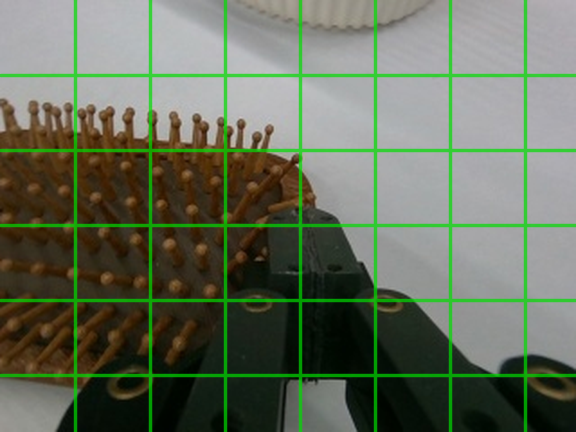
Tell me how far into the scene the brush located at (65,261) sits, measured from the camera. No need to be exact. 0.10 m
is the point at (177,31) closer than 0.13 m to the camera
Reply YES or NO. NO
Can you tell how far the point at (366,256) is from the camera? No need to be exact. 0.14 m
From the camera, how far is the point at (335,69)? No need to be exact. 0.18 m
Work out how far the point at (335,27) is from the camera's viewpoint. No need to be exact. 0.19 m
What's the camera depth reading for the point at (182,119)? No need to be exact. 0.16 m
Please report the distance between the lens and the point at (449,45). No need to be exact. 0.19 m
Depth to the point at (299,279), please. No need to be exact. 0.07 m
